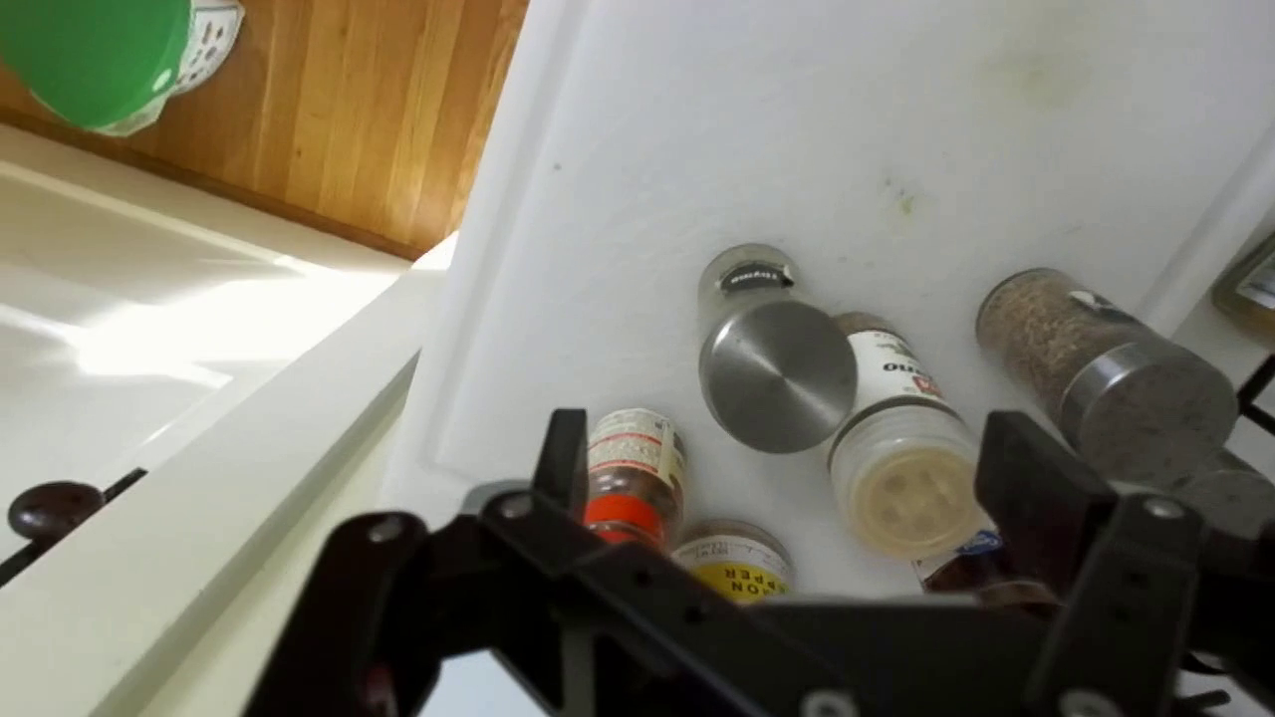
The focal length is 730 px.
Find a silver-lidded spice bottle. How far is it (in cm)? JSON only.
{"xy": [1136, 399], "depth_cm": 21.4}
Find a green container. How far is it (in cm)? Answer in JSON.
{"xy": [91, 51], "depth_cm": 100.4}
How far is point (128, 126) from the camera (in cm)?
108.7
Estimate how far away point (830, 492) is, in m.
0.33
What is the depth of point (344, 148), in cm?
125.2
